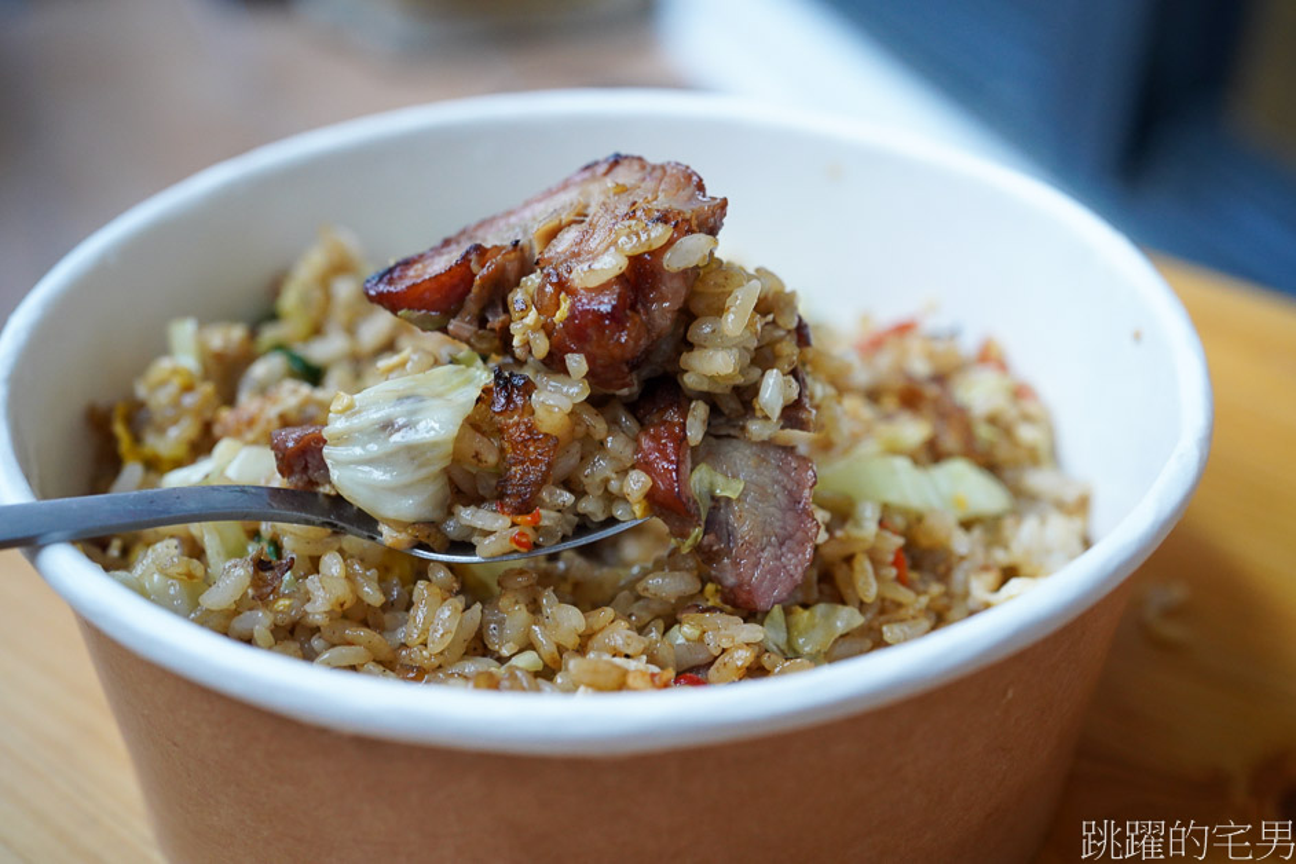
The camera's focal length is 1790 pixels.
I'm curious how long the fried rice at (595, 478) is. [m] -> 0.119 meters
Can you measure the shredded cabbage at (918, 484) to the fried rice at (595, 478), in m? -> 0.054 meters
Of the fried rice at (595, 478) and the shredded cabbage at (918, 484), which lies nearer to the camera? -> The fried rice
